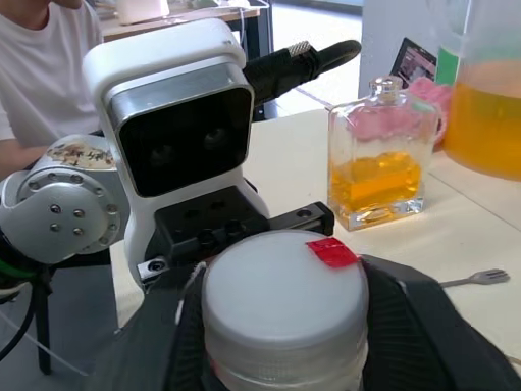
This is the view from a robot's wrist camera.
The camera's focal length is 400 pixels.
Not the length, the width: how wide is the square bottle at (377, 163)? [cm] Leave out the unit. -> 10.1
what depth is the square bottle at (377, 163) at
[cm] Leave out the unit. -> 39.0
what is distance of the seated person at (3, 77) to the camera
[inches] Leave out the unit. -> 32.1
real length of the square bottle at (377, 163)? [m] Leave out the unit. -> 0.144
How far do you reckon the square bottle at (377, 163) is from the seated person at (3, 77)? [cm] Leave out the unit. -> 79.8
